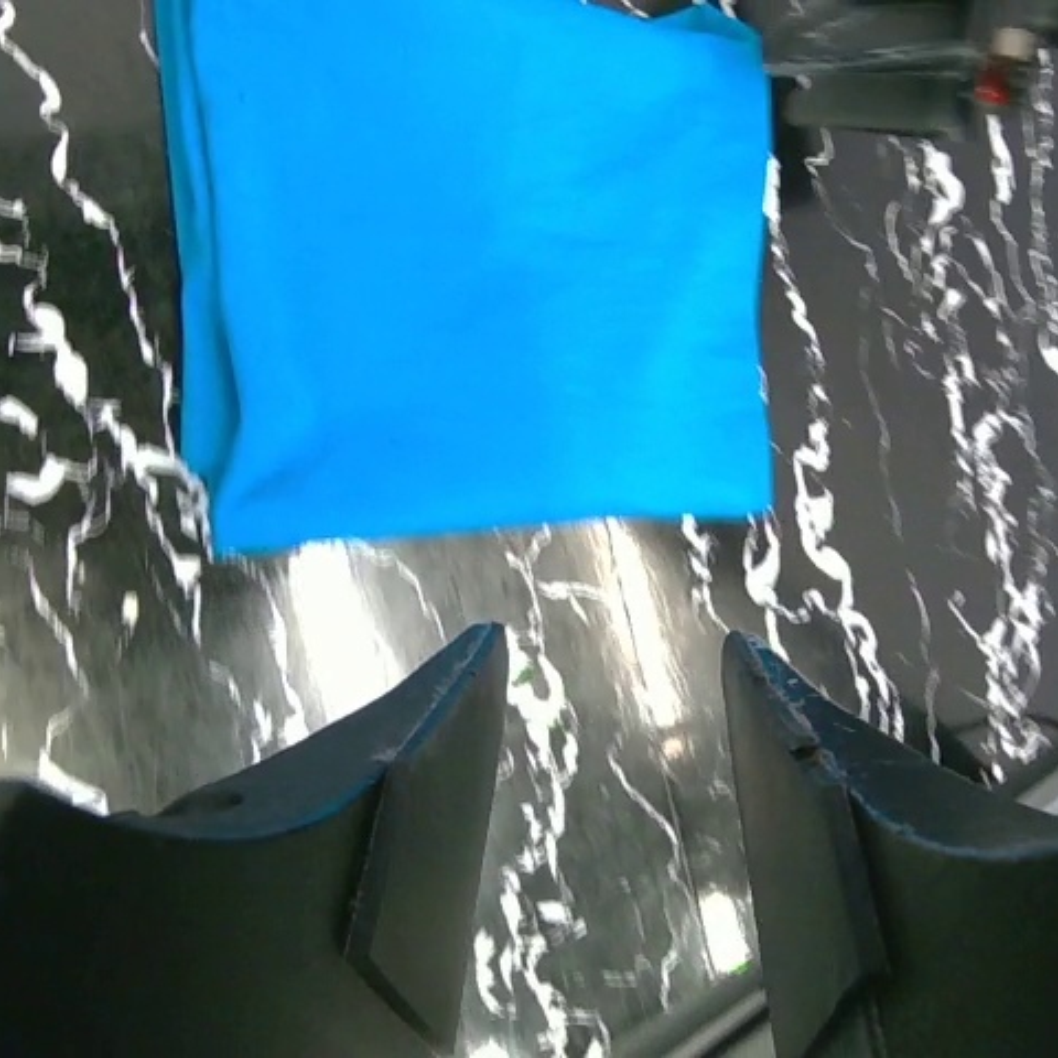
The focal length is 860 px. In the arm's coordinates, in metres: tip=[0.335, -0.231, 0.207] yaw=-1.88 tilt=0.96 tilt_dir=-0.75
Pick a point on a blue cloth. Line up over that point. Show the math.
Blue cloth: pixel (472, 219)
Going straight down, the gripper lands at: (341, 573)
Error right in the image ≈ 0.045 m
Error up in the image ≈ 0.134 m
Image right, in the arm's axes = (cos(yaw), sin(yaw)) = (cos(-1.88), sin(-1.88)) = (-0.304, -0.953)
Image up, in the arm's axes = (-sin(yaw), cos(yaw)) = (0.953, -0.304)
Move = error right × image right + error up × image up = 0.045 × (-0.304, -0.953) + 0.134 × (0.953, -0.304) = (0.114, -0.084) m
Goal = tip + move = (0.335, -0.231) + (0.114, -0.084) = (0.449, -0.315) m
Distance to move = √(0.114² + (-0.084)²) = 0.142 m
Lined up before moving (within 0.02 m)? 0.142 ≥ 0.02, so no
